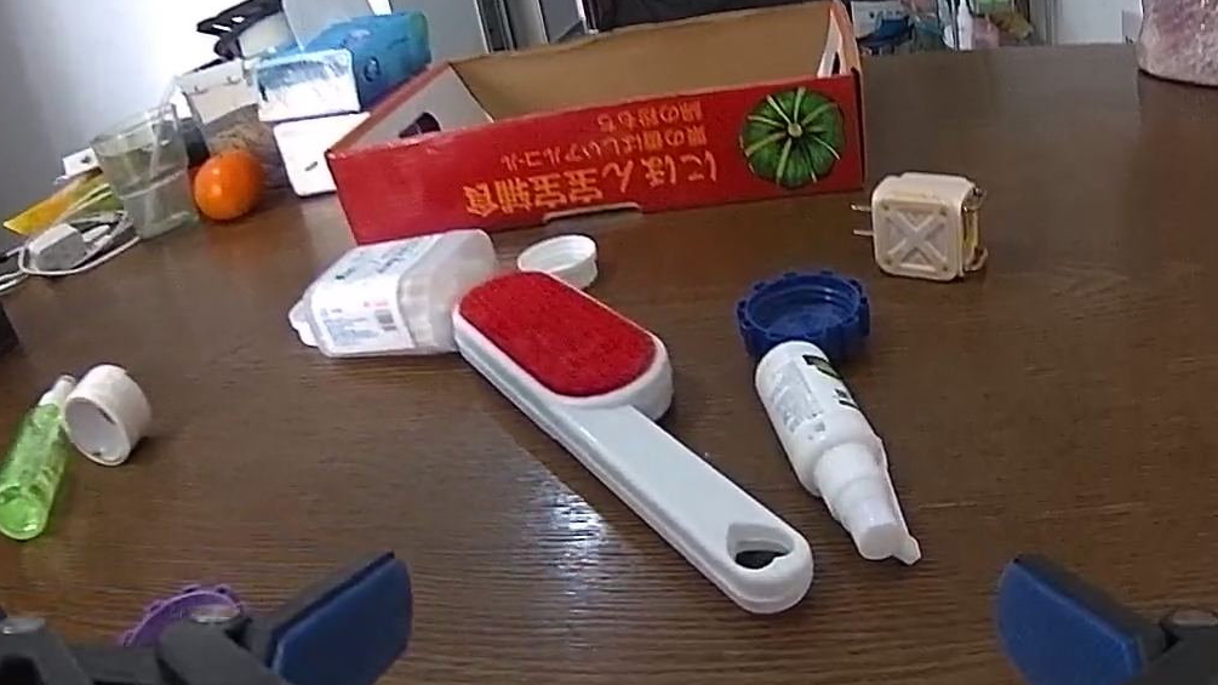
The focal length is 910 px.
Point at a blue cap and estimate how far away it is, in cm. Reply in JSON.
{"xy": [804, 313], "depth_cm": 38.0}
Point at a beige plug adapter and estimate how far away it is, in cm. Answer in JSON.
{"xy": [927, 226], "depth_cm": 39.5}
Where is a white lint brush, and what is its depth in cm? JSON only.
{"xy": [622, 432], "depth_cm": 31.2}
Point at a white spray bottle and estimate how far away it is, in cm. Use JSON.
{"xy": [828, 444], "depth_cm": 28.2}
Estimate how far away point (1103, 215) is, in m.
0.441
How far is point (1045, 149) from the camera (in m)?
0.529
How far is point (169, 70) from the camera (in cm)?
287.9
